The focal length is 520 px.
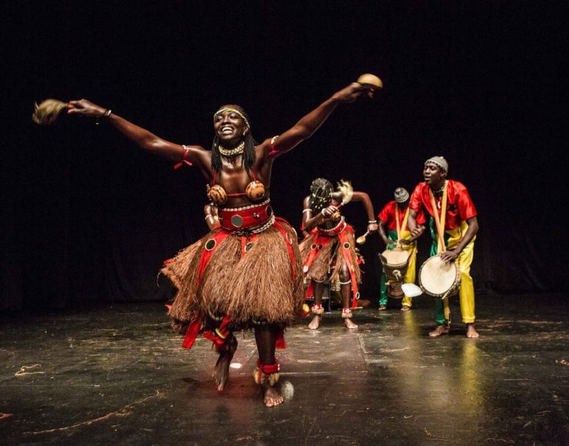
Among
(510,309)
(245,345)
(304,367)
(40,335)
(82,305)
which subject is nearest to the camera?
(304,367)

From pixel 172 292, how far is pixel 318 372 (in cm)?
517

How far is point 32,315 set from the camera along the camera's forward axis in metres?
6.83

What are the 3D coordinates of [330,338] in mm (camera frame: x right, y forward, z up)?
(408, 4559, -1022)

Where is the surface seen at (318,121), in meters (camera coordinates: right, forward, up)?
(0.18, 2.64, 0.52)

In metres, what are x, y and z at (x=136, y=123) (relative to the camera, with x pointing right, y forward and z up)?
(-2.28, 7.98, 1.54)

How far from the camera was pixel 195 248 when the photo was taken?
3.23 m

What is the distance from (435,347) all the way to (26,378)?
2.90 m

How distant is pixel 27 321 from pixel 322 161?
4.71 metres

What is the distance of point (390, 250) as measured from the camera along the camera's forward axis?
5.91m

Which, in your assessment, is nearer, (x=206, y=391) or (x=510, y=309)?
(x=206, y=391)

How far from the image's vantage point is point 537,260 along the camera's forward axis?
823 cm

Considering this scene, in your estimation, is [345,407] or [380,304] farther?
[380,304]

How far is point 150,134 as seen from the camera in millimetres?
2908

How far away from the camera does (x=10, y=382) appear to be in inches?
125

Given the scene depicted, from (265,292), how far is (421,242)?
20.6 feet

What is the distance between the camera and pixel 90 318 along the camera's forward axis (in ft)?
21.2

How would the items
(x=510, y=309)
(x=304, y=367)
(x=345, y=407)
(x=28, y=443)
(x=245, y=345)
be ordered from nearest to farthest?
(x=28, y=443)
(x=345, y=407)
(x=304, y=367)
(x=245, y=345)
(x=510, y=309)

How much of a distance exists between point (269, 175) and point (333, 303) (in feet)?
15.1

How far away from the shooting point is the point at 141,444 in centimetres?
206

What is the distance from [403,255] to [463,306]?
4.40 ft

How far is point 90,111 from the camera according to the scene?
276 cm
